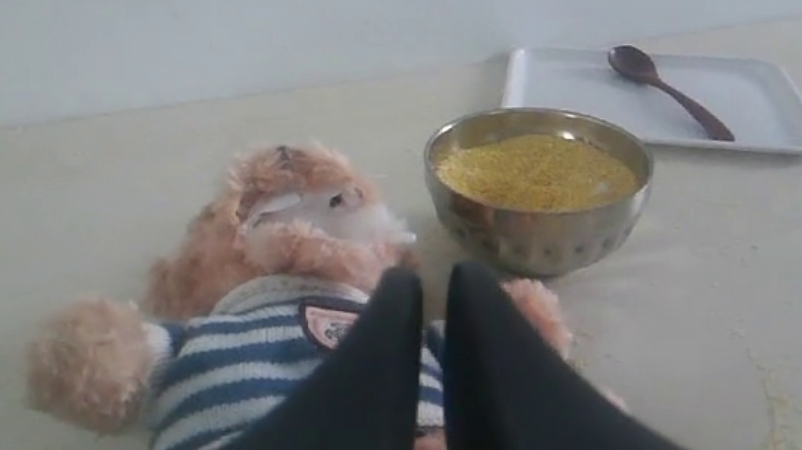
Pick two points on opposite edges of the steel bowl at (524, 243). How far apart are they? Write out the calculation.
Actual size ≈ 12.4 cm
Edges: (429, 192), (648, 192)
Size in the image = 648 − 429 = 219 px
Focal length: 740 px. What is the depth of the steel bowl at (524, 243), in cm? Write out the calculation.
Depth = focal length × actual size / size in the image = 740 × 12.4 / 219 = 41.9 cm
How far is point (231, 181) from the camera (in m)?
0.346
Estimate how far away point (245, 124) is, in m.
0.636
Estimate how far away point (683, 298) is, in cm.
44.4
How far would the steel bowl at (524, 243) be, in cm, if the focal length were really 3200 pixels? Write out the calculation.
Depth = focal length × actual size / size in the image = 3200 × 12.4 / 219 = 181.2 cm
